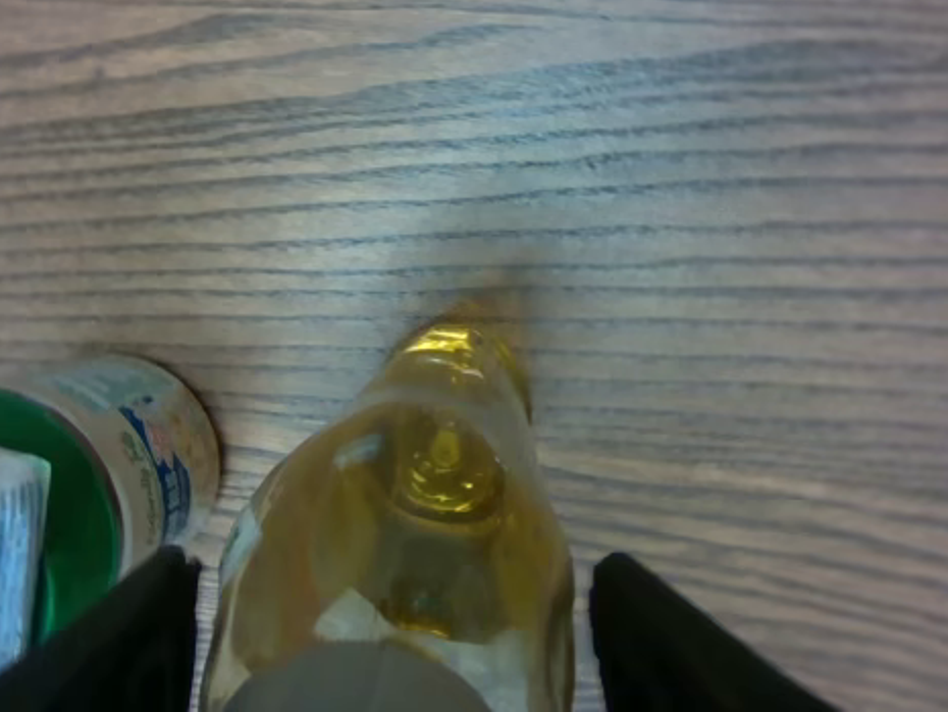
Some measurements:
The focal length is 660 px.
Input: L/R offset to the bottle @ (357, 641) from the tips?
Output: left 0.5 centimetres
